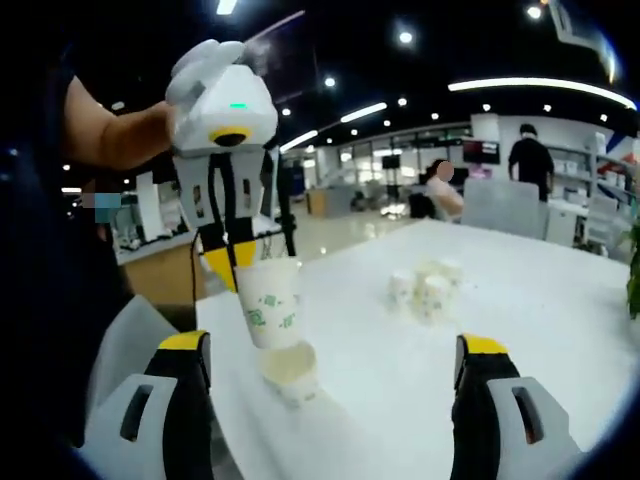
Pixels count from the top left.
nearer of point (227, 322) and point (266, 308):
point (266, 308)
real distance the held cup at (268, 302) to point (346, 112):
536cm
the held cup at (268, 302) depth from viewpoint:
17cm
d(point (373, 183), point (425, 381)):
559cm
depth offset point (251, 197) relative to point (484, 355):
11cm
